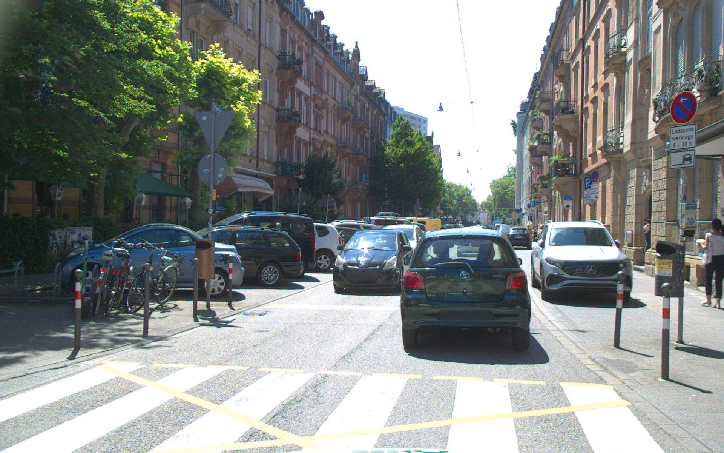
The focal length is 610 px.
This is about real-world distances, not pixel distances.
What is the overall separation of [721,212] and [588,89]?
22.3m

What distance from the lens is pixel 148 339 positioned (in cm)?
847

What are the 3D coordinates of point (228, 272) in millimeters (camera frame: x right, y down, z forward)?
(-3034, 1034, 13281)

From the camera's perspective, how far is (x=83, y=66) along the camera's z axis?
13144 mm

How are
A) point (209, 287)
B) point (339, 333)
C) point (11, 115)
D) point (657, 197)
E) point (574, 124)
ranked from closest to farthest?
point (339, 333) → point (11, 115) → point (209, 287) → point (657, 197) → point (574, 124)

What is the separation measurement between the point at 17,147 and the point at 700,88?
16558mm

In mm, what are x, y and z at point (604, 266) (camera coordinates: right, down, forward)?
(4817, 843, 12393)

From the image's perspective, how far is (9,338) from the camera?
7.91 meters

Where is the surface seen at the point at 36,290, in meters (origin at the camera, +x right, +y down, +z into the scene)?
(-6.75, 1.32, 12.41)

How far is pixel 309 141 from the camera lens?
166 feet

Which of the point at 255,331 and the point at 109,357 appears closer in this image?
the point at 109,357

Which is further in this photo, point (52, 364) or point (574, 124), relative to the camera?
point (574, 124)

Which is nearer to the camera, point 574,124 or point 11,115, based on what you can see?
point 11,115

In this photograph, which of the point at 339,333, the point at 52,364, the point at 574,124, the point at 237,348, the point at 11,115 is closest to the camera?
the point at 52,364

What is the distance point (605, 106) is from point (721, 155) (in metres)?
16.0

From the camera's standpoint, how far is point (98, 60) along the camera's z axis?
10924 millimetres

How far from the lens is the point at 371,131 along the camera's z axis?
76188 mm

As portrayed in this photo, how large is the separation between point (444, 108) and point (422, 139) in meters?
32.9

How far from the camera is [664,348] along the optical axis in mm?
7686

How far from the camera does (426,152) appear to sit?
72.2 metres

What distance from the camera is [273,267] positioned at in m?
15.8

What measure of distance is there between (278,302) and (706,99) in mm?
11598

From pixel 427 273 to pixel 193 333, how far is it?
151 inches
